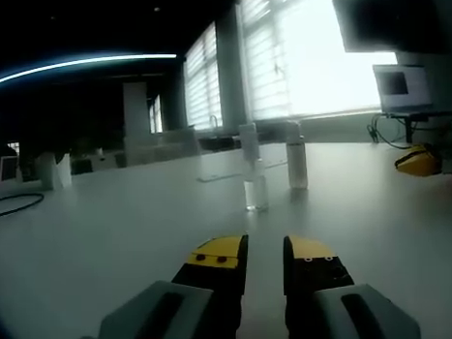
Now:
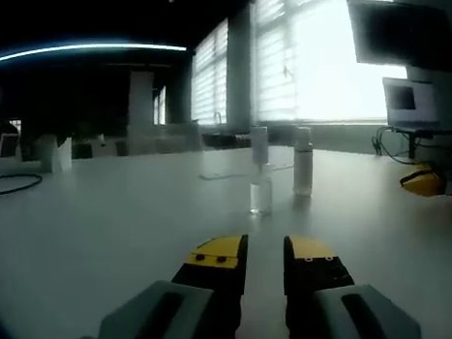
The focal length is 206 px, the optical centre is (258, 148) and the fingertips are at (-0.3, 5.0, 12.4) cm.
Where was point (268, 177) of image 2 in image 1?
[262, 173]
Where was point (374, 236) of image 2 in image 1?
[373, 228]
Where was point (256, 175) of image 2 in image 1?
[250, 172]
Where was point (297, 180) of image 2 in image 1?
[291, 174]
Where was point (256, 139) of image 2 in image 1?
[245, 137]
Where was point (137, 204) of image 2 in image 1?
[137, 212]
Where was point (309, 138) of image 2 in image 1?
[299, 131]
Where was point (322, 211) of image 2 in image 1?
[320, 203]
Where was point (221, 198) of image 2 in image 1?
[220, 198]
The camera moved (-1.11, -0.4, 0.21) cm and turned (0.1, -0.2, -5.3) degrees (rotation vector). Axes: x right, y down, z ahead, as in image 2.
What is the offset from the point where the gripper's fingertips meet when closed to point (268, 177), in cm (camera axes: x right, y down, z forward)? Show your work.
In image 1: (262, 173)
Lens distortion: small
With the camera's turn undone = (262, 173) rotated by (-0.1, 0.2, 5.3) degrees = (260, 174)
Shift in x = 260 - 268 = -8 px, too small to triangulate
Depth by eye ≈ 28.0 cm
Right of the camera ≈ 1.5 cm
Down from the camera ≈ 4.0 cm
Offset = (right, down, depth) - fingertips = (1.5, 4.0, 28.0) - (-0.3, 5.0, 12.4) = (1.8, -1.0, 15.6) cm
Between the fingers? no
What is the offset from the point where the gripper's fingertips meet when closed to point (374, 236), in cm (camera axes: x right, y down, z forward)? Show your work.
In image 1: (373, 228)
Lens distortion: too large to triangulate
Depth by eye ≈ 18.9 cm
Right of the camera ≈ 13.0 cm
Down from the camera ≈ 9.9 cm
Offset = (right, down, depth) - fingertips = (13.0, 9.9, 18.9) - (-0.3, 5.0, 12.4) = (13.3, 4.9, 6.5) cm
Between the fingers? no
